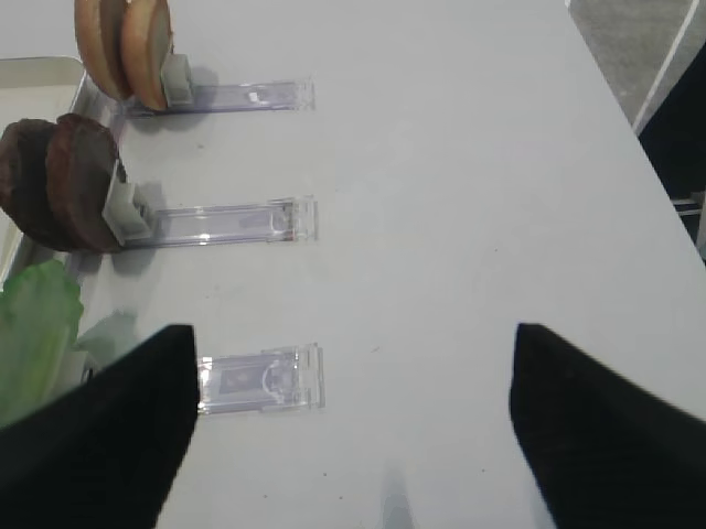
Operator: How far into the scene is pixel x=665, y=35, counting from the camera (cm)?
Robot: Around 188.5 cm.
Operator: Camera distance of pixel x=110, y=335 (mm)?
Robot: Around 347 mm.
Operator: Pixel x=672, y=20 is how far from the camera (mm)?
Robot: Around 1941 mm.
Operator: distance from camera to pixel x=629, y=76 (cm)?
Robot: Around 174.7 cm.
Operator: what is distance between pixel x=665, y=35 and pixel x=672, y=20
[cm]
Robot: Around 11.2 cm.
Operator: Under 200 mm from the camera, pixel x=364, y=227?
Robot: No.
